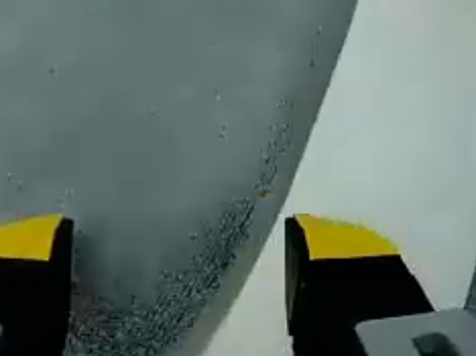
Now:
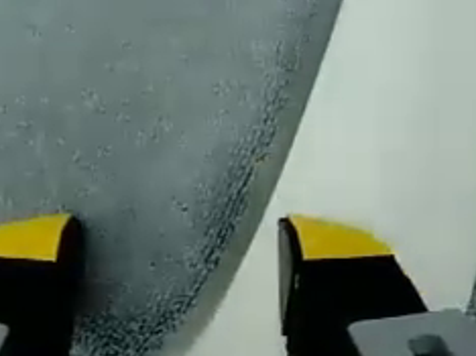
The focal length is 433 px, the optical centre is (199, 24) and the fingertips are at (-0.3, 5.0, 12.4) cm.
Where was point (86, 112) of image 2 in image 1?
[97, 152]
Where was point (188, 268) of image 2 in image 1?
[192, 293]
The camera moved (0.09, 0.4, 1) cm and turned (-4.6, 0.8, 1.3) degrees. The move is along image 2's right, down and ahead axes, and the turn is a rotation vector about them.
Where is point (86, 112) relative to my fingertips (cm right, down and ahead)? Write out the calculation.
Same point in image 1: (97, 152)
Lens distortion: small
Corrected for the turn = (97, 152) rotated by (4.6, -0.8, -1.3) degrees = (95, 118)
Shift in x = 95 − 86 = 9 px, too small to triangulate
Depth ≈ 13.9 cm
Right of the camera ≈ -3.8 cm
Down from the camera ≈ 2.9 cm
From the fingertips = (right, down, depth) − fingertips = (-3.8, 2.9, 13.9) − (-0.3, 5.0, 12.4) = (-3.5, -2.1, 1.5) cm
Is that point where the fingertips would close? no
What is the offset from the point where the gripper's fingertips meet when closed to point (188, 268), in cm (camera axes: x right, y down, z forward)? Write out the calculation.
Same point in image 1: (192, 293)
Lens distortion: too large to triangulate
Depth ≈ 11.4 cm
Right of the camera ≈ -0.3 cm
Down from the camera ≈ 7.2 cm
From the fingertips = (right, down, depth) − fingertips = (-0.3, 7.2, 11.4) − (-0.3, 5.0, 12.4) = (0.0, 2.2, -1.0) cm
Is that point where the fingertips would close? no
